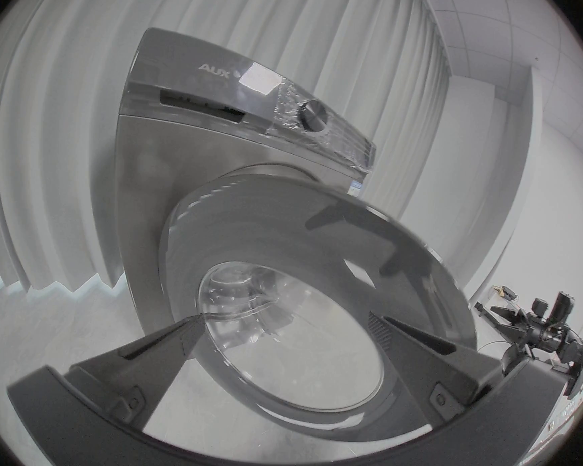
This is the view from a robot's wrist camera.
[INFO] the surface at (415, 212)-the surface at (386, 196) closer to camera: surface at (386, 196)
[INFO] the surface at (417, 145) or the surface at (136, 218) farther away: surface at (417, 145)
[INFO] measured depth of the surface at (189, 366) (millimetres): 460
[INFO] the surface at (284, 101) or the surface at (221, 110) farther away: surface at (284, 101)
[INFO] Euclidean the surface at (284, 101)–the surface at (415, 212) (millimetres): 2626
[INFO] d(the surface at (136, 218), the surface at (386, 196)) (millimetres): 1889
